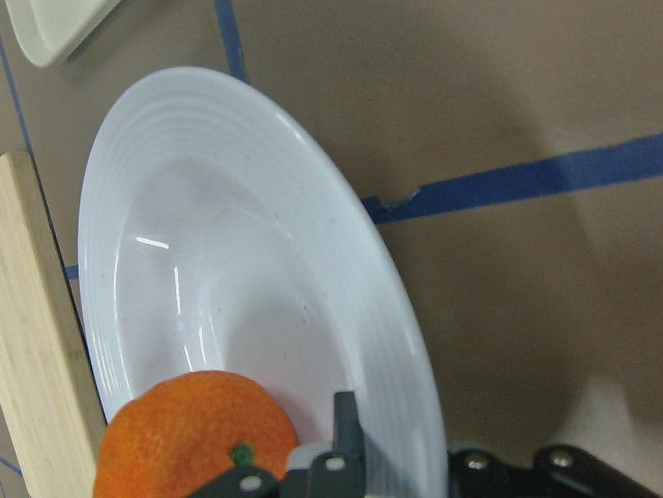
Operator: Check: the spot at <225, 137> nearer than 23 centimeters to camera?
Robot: yep
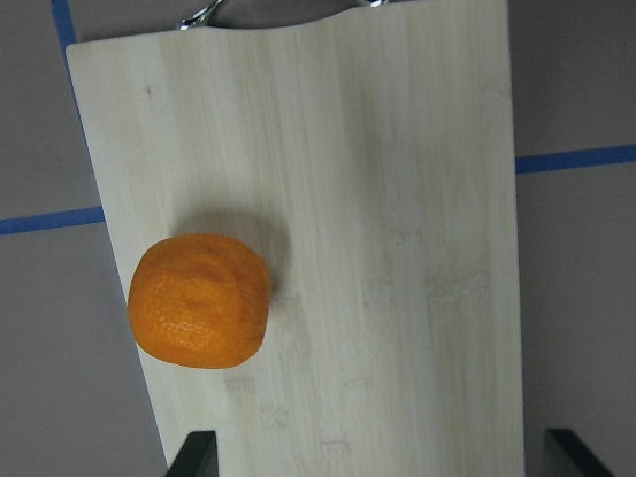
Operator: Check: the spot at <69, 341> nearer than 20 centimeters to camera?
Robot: nope
